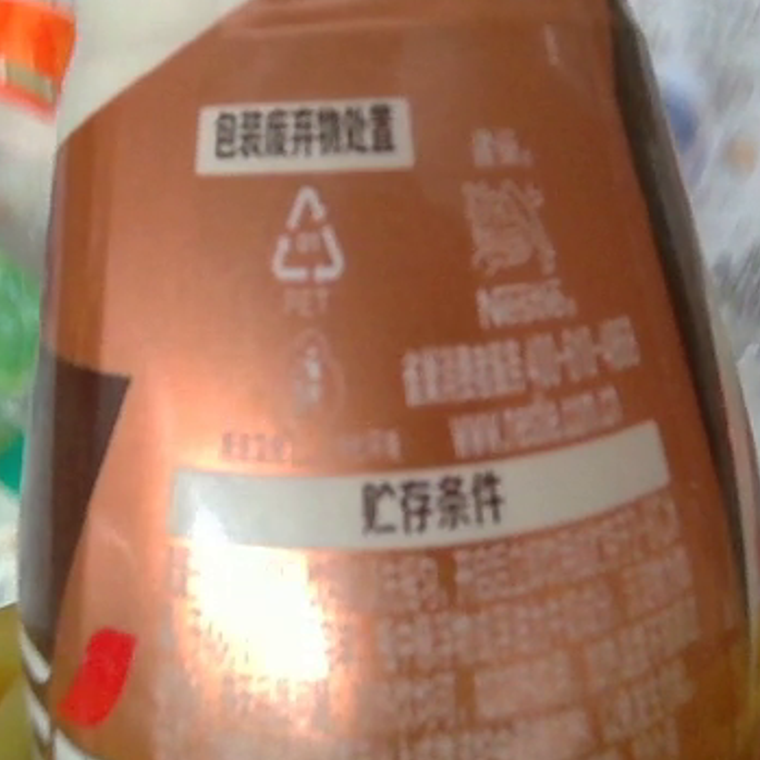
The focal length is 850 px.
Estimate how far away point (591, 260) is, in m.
0.061
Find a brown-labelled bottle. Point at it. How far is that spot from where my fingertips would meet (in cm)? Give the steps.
Where the fingertips would meet: pixel (422, 608), depth ≈ 9.3 cm
Brown-labelled bottle: pixel (364, 286), depth ≈ 5.5 cm
Ahead = object depth - fingertip depth = 5.5 - 9.3 = -3.8 cm
Right of the fingertips ≈ -0.4 cm
Down from the fingertips ≈ -3.5 cm
Total distance = √(ahead² + right² + down²) = √((-3.8)² + (-0.4)² + (-3.5)²) = 5.2 cm
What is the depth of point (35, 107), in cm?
34.2
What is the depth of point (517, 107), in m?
0.061
